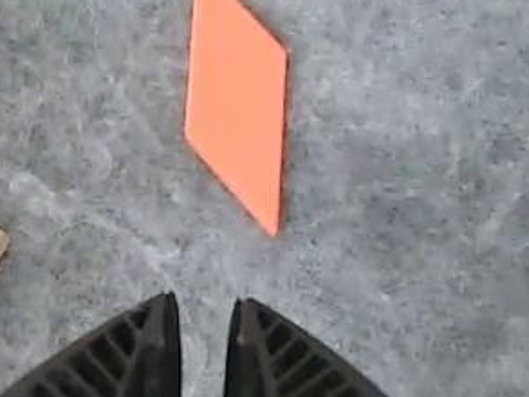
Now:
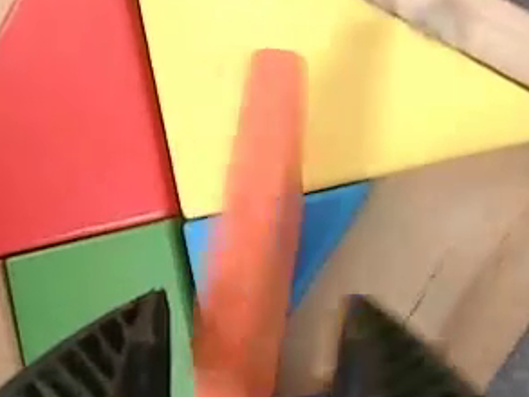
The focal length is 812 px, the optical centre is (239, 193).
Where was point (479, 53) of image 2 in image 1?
out of view
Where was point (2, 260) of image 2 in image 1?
out of view
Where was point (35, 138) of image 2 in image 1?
out of view
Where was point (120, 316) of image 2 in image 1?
on the gripper
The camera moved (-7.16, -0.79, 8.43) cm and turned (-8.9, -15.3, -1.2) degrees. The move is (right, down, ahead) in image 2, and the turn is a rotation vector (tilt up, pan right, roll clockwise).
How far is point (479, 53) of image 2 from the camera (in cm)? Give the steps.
In image 1: out of view, so can't triangulate
Estimated depth: about 13.5 cm
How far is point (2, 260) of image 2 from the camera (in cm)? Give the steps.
In image 1: out of view, so can't triangulate
Estimated depth: about 15.8 cm
